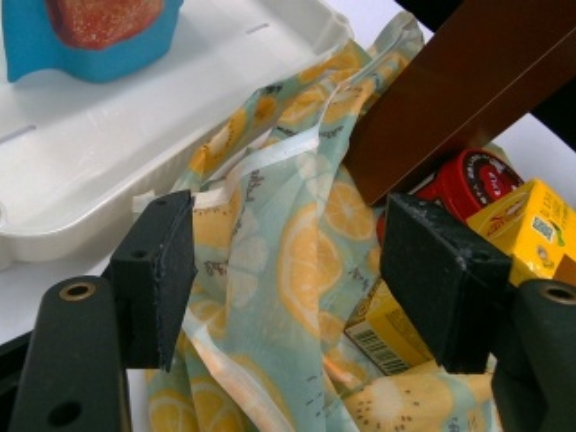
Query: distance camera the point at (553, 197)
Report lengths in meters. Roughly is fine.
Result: 0.19 m.
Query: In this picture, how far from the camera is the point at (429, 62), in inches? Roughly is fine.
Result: 9 in.
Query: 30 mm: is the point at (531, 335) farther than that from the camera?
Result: Yes.
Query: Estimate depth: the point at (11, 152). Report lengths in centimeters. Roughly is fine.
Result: 18 cm.
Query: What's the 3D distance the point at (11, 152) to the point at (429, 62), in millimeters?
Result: 233 mm.
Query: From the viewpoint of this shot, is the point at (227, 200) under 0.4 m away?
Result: Yes.
